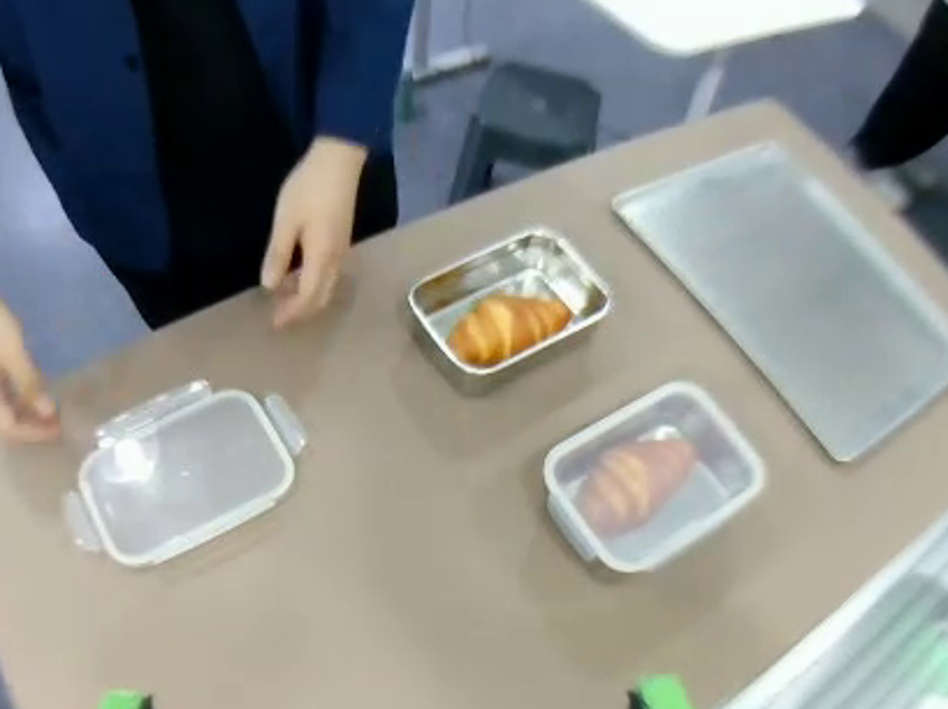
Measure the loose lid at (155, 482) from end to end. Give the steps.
True size: about 23.3 cm
Edge pixels: (71, 525), (292, 414)
Apparent size = sqrt((292 - 71)^2 + (525 - 414)^2) = 247 px
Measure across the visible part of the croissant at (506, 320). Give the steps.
True size: about 6.1 cm
Edge pixels: (494, 295), (520, 350)
Apparent size = sqrt((520 - 494)^2 + (350 - 295)^2) = 61 px
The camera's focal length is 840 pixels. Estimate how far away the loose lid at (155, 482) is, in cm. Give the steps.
Distance = focal length * true size / apparent size = 840 * 23.3 / 247 = 79.2 cm
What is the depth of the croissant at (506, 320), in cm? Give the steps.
Distance = focal length * true size / apparent size = 840 * 6.1 / 61 = 84.0 cm
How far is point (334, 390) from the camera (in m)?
0.814
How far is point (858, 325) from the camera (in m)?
0.881
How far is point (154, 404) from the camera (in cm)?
79.1
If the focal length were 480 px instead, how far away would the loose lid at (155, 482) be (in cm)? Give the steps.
Distance = focal length * true size / apparent size = 480 * 23.3 / 247 = 45.3 cm
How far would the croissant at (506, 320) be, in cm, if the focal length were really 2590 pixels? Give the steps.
Distance = focal length * true size / apparent size = 2590 * 6.1 / 61 = 259.0 cm
